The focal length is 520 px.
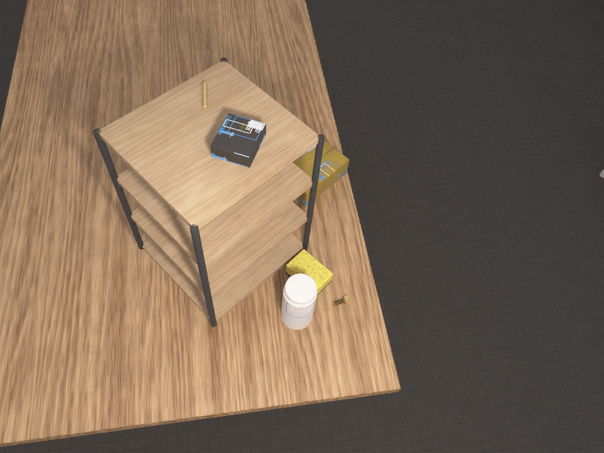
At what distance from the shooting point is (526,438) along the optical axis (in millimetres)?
1659

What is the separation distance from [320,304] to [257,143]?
1.527 ft

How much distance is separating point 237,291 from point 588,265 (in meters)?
1.522

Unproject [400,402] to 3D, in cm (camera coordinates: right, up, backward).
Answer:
(32.3, -57.6, -169.3)

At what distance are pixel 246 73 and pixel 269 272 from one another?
70.1cm

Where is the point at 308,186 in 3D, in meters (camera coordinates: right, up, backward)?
(0.013, 0.080, -1.044)

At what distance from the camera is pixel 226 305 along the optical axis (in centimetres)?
117.1

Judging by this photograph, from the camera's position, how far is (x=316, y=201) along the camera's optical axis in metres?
1.358

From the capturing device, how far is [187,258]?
1.081 m

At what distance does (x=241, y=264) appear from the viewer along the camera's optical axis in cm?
108.2

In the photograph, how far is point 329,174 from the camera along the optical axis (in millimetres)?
1333

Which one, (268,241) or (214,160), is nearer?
(214,160)

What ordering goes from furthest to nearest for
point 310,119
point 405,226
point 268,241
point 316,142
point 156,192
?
point 405,226
point 310,119
point 268,241
point 316,142
point 156,192

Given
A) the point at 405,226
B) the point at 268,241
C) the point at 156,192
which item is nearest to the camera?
the point at 156,192

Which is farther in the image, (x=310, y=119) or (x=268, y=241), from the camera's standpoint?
(x=310, y=119)

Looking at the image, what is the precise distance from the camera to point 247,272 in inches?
48.01

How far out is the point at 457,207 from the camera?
2.133 m

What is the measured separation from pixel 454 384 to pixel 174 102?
4.340 feet

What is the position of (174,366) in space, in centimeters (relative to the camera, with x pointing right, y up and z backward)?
(-27.3, -29.9, -110.3)

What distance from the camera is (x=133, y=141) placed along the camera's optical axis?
90.1 centimetres

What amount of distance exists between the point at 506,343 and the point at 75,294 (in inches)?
56.18

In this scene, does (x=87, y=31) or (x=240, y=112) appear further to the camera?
(x=87, y=31)

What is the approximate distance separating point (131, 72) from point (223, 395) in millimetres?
1022
